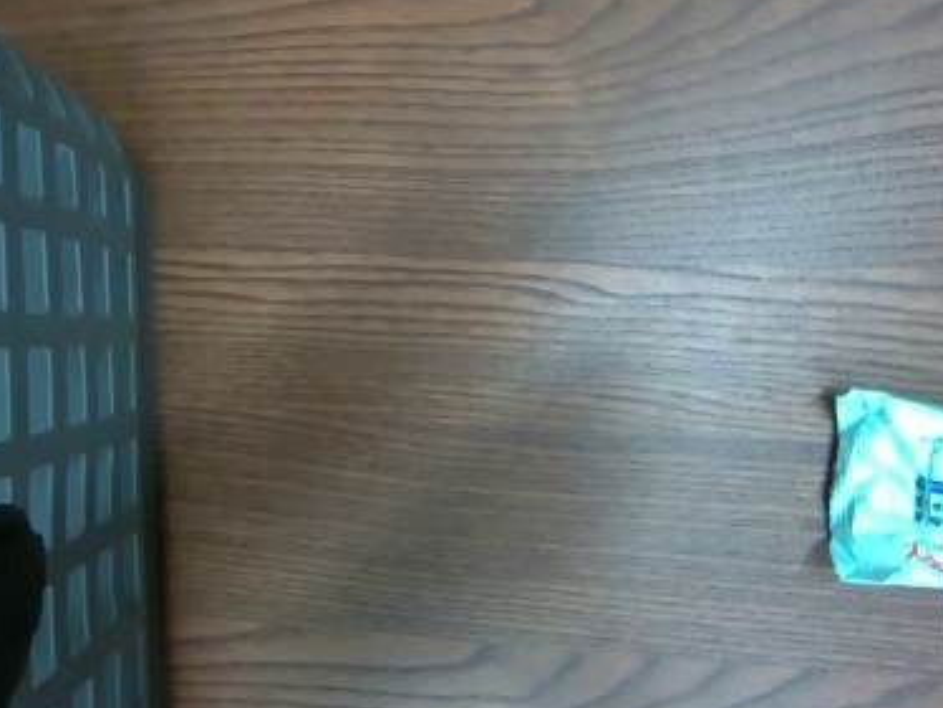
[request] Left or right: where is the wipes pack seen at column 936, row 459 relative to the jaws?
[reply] right
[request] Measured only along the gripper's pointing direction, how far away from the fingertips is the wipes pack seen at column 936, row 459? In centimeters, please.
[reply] 17.6 centimeters ahead.
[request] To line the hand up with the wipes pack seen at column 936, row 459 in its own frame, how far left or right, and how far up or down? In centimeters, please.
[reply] It's 17.8 centimeters right and 13.2 centimeters down.
